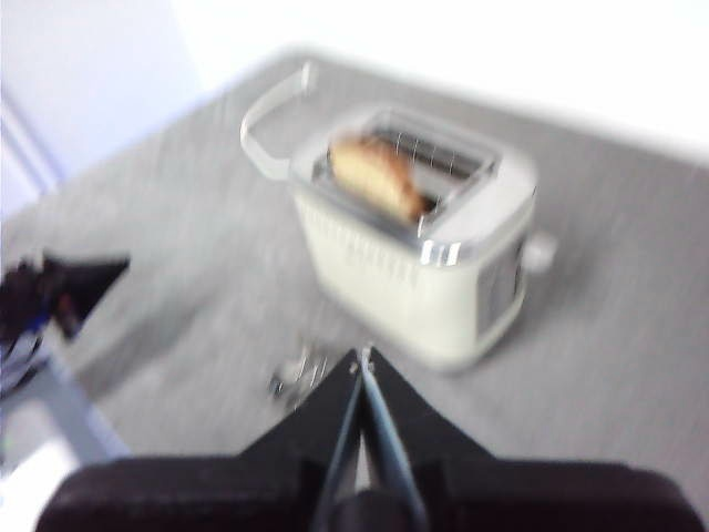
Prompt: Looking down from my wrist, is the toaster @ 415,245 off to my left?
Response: no

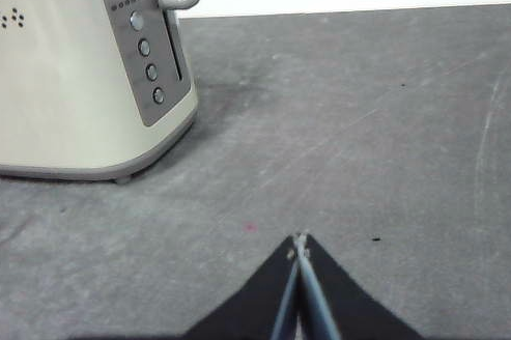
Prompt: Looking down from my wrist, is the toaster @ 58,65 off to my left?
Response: yes

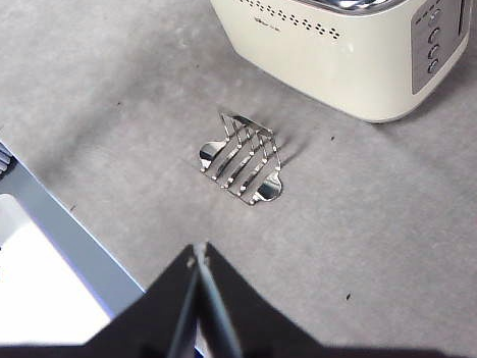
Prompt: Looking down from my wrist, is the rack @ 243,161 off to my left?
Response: no

